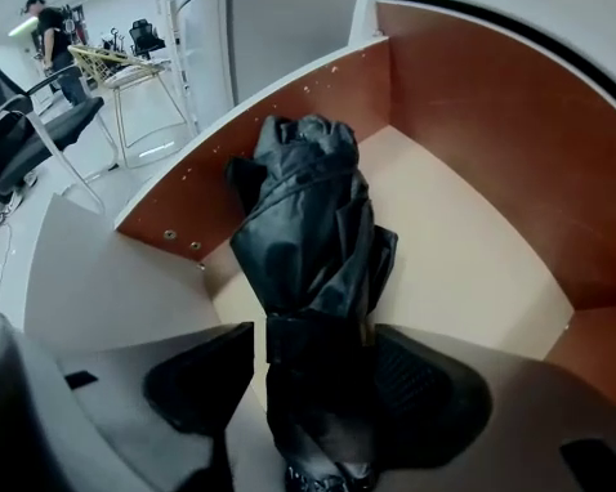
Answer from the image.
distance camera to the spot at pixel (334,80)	0.116 m
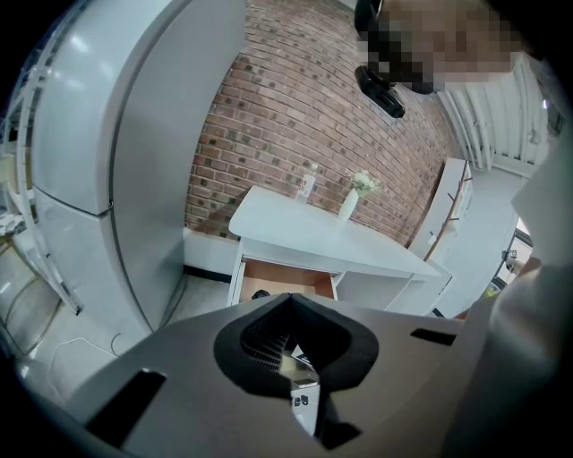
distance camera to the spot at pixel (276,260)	0.318 m
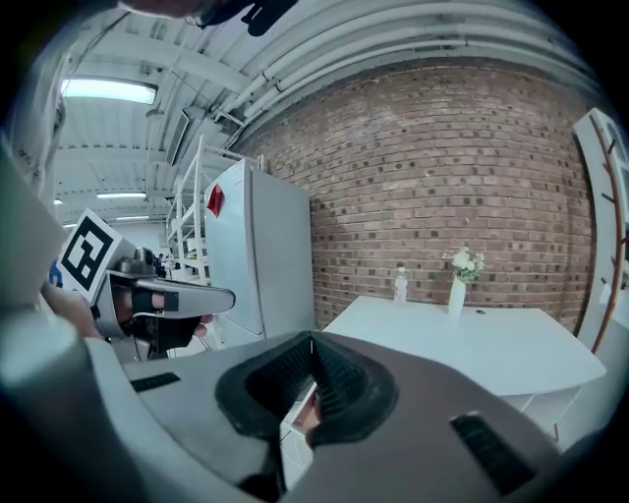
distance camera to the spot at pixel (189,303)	0.119 m
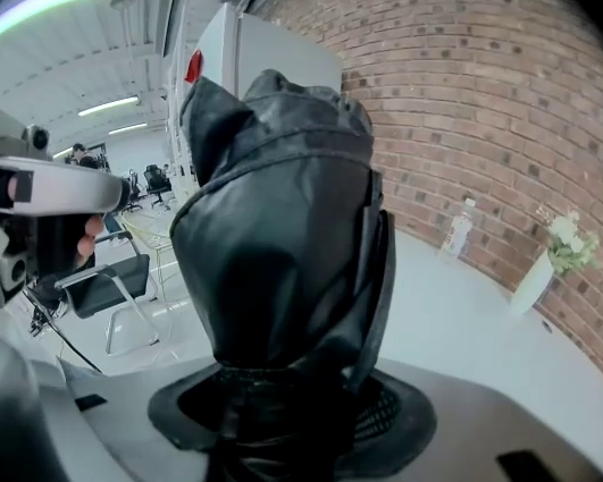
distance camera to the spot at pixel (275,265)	0.067 m
